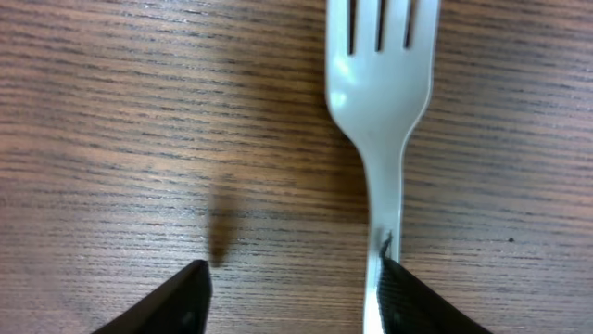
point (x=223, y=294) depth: 4.3 inches
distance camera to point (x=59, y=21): 2.9 inches
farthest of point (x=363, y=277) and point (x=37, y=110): point (x=363, y=277)
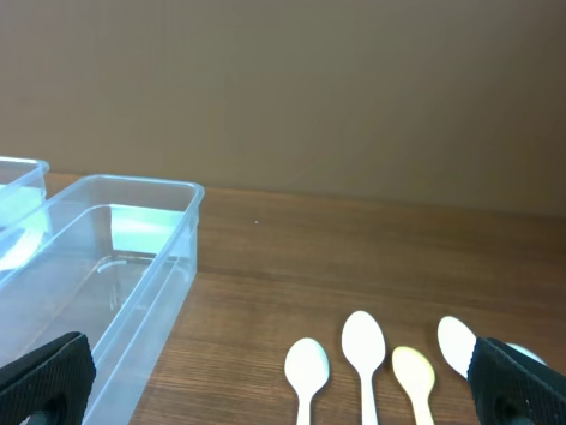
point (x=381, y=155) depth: 23.5 inches
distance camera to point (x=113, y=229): 16.8 inches
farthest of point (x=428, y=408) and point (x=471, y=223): point (x=471, y=223)
